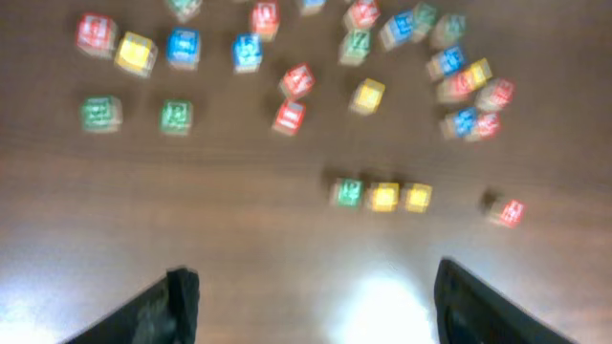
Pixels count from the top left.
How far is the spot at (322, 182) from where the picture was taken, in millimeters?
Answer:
Around 457 millimeters.
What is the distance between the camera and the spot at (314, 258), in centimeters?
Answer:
Depth: 45.8 centimeters.
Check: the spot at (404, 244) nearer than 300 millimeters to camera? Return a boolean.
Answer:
false
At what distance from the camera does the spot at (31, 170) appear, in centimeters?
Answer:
Around 37.9 centimeters.
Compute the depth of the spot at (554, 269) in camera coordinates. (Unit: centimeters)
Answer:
55.0 centimeters from the camera.
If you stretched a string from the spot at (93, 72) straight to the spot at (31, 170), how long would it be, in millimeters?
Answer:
Around 143 millimeters, point to point.
